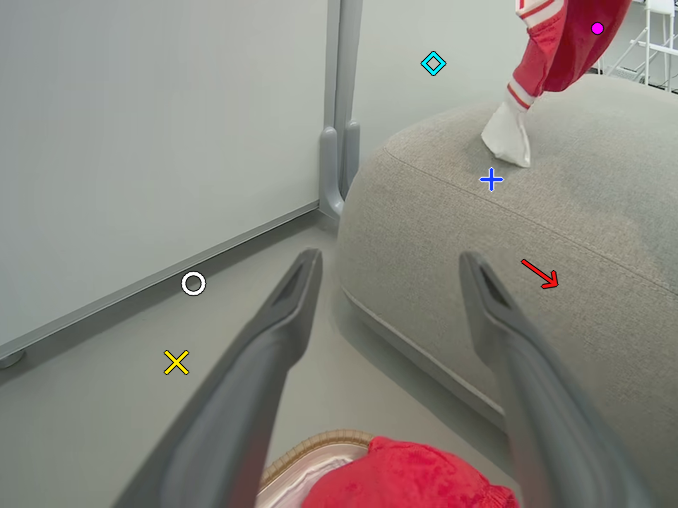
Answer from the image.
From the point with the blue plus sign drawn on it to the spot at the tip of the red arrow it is 4.8 inches.
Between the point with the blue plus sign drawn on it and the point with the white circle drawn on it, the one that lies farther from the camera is the point with the white circle drawn on it.
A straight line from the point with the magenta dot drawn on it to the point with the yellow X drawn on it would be 25.7 inches long.
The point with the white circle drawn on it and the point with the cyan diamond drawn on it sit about 29.2 inches from each other.
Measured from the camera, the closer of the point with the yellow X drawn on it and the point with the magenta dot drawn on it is the point with the magenta dot drawn on it.
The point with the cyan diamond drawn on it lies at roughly 32.1 inches from the camera.
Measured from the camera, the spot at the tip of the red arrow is 11.3 inches away.
